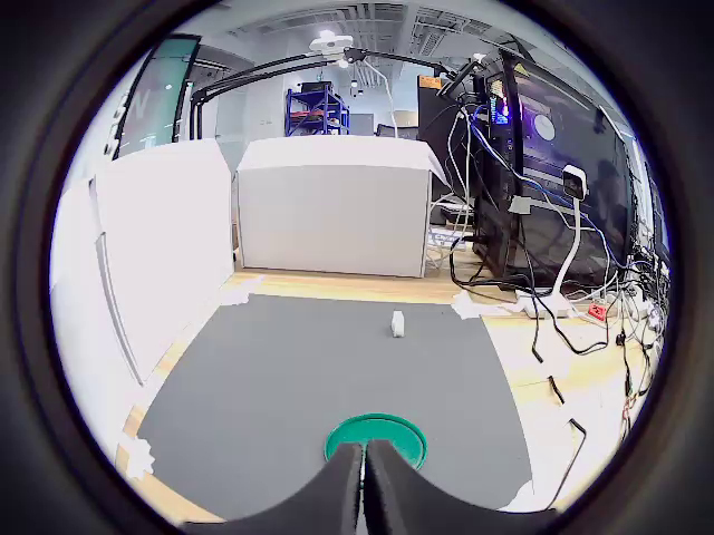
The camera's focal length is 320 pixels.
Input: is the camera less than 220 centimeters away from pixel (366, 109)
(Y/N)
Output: N
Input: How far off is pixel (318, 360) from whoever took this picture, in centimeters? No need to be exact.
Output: 35
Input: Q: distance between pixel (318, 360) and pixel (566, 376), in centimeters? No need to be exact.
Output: 32
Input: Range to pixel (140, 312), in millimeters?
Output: 268
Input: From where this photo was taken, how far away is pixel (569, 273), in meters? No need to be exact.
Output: 0.49
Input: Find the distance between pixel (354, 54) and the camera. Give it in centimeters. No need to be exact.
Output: 41
